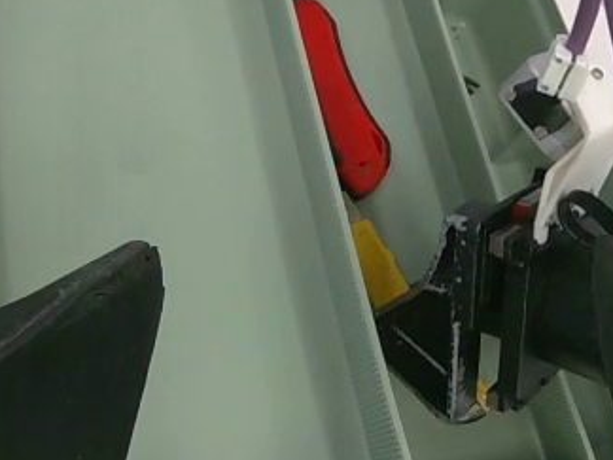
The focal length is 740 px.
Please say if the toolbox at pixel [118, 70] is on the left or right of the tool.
Left.
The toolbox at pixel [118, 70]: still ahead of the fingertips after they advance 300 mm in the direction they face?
No.
